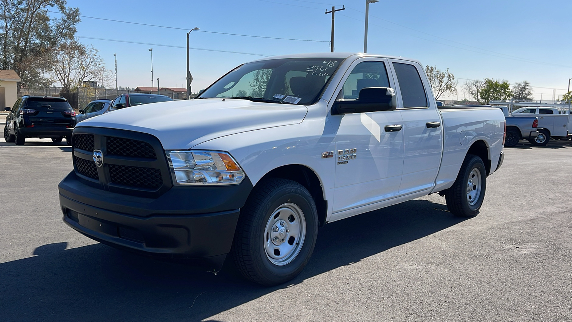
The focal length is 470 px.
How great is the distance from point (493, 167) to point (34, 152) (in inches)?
469

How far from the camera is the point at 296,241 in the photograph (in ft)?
13.3

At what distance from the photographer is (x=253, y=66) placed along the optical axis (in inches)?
212

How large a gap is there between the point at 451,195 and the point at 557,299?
105 inches

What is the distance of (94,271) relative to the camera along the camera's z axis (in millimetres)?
4106

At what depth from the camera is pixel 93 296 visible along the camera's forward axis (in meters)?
3.59

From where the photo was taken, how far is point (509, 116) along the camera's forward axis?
2264cm

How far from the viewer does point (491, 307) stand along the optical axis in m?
3.55

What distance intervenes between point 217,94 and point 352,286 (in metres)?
2.56

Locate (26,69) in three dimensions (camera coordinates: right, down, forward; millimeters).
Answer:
(-26833, -9506, 48675)

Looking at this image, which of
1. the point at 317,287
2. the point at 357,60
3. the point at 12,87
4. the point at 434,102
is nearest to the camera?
the point at 317,287

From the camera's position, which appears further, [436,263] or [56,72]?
[56,72]

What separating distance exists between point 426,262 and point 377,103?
163 cm

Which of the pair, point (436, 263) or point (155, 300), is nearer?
point (155, 300)

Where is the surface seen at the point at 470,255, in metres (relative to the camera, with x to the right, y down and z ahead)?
(1.89, 0.97, 4.81)

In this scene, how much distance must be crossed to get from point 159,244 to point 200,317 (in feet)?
1.92

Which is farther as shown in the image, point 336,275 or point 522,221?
point 522,221

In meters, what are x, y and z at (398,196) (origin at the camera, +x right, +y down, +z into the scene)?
(1.23, 0.39, 5.14)

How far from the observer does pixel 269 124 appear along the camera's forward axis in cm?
378

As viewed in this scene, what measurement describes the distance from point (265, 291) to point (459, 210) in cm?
361

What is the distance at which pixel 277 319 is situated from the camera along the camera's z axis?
3290 mm

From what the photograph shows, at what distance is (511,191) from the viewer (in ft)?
28.3

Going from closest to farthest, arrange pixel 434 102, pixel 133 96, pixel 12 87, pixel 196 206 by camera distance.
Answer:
pixel 196 206, pixel 434 102, pixel 133 96, pixel 12 87
